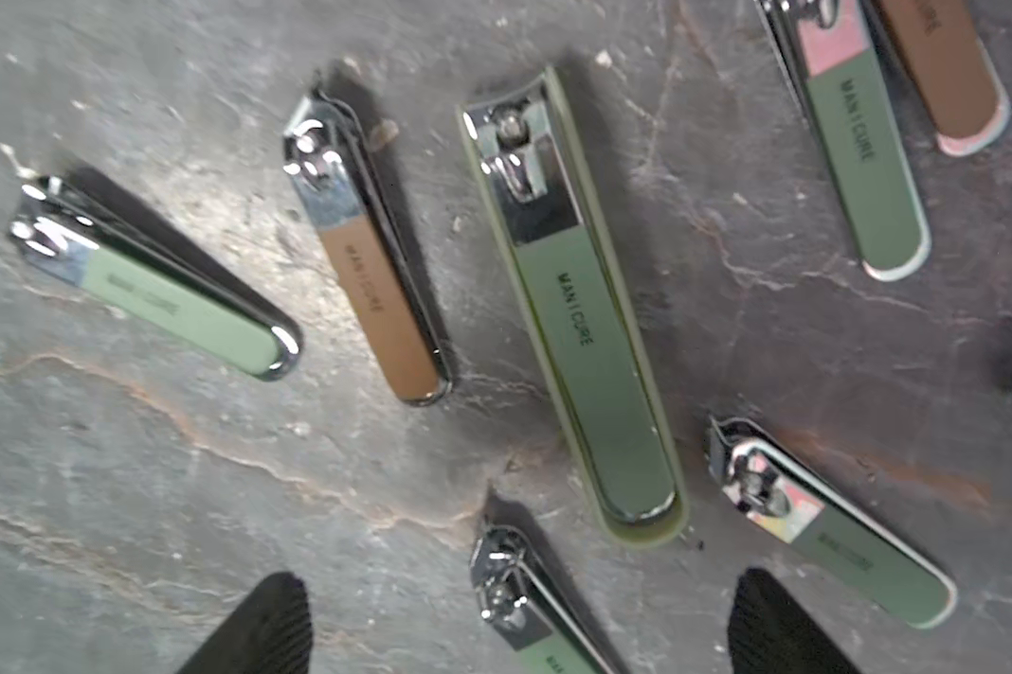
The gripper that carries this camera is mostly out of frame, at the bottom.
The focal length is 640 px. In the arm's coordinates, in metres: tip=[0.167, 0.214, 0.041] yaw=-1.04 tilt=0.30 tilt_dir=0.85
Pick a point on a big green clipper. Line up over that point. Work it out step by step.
Big green clipper: at (577, 310)
Going straight down, the gripper lands at: (542, 496)
Offset right in the image ≈ 0.007 m
Offset up in the image ≈ 0.040 m
Image right, in the arm's axes = (cos(yaw), sin(yaw)) = (cos(-1.04), sin(-1.04)) = (0.506, -0.862)
Image up, in the arm's axes = (-sin(yaw), cos(yaw)) = (0.862, 0.506)
Move = offset right · image right + offset up · image up = 0.007 · (0.506, -0.862) + 0.040 · (0.862, 0.506) = (0.038, 0.014) m
Goal = tip + move = (0.167, 0.214) + (0.038, 0.014) = (0.205, 0.228) m
Length of the move = √(0.038² + 0.014²) = 0.040 m
Already lined up (within 0.02 m)? 0.040 ≥ 0.02, so no
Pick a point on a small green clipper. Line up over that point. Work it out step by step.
Small green clipper: at (555, 643)
Going straight down, the gripper lands at: (542, 496)
Offset right in the image ≈ 0.004 m
Offset up in the image ≈ -0.024 m
Image right, in the arm's axes = (cos(yaw), sin(yaw)) = (cos(-1.04), sin(-1.04)) = (0.506, -0.862)
Image up, in the arm's axes = (-sin(yaw), cos(yaw)) = (0.862, 0.506)
Move = offset right · image right + offset up · image up = 0.004 · (0.506, -0.862) + (-0.024) · (0.862, 0.506) = (-0.019, -0.016) m
Goal = tip + move = (0.167, 0.214) + (-0.019, -0.016) = (0.148, 0.198) m
Length of the move = √((-0.019)² + (-0.016)²) = 0.025 m
Already lined up (within 0.02 m)? 0.025 ≥ 0.02, so no
